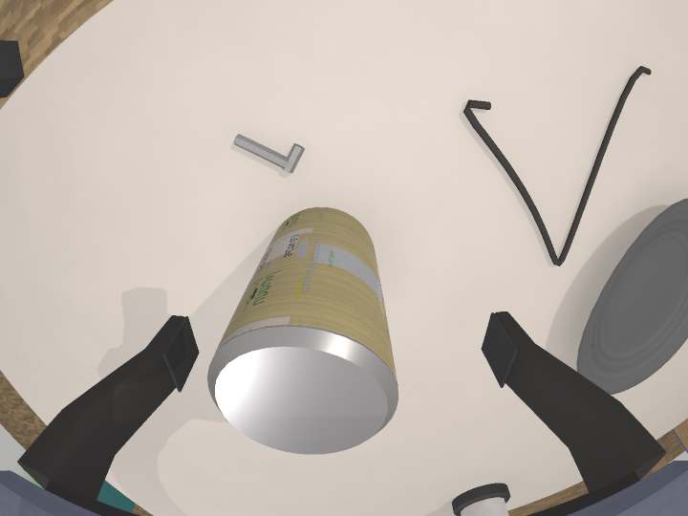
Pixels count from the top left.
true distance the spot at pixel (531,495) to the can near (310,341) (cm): 60.5
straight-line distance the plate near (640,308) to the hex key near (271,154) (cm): 35.0
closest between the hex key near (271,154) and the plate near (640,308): hex key
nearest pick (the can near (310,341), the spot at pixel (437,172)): can near (310,341)
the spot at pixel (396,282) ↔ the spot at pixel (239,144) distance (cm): 13.2
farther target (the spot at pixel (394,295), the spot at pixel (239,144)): spot at pixel (394,295)
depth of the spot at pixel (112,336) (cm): 24.8
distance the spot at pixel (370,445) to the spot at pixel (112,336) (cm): 27.6
